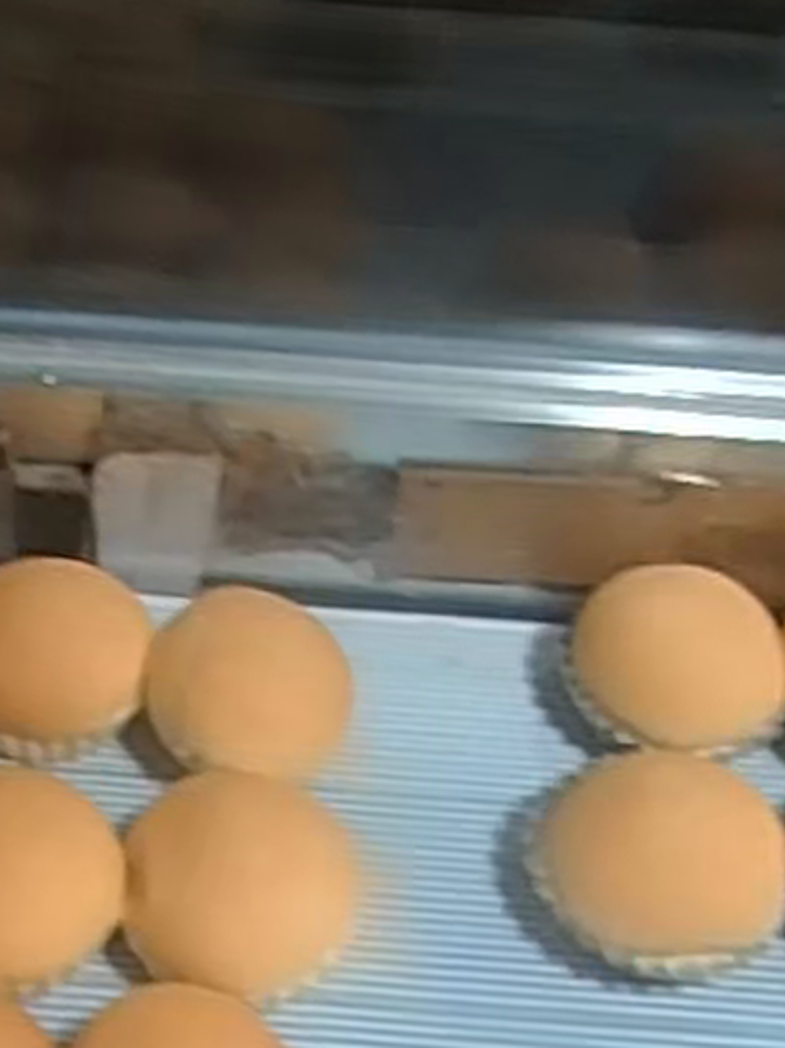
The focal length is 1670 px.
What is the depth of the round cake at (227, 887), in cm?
63.8
